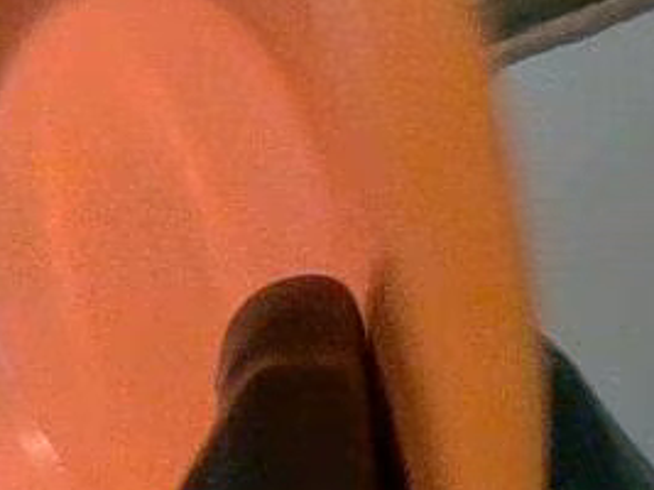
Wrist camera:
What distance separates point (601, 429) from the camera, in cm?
7.1
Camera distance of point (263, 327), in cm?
8.2
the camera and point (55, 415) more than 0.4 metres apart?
no
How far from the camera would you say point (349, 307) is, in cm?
8.5
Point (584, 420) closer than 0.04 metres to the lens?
no
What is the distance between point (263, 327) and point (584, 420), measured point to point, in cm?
2.7
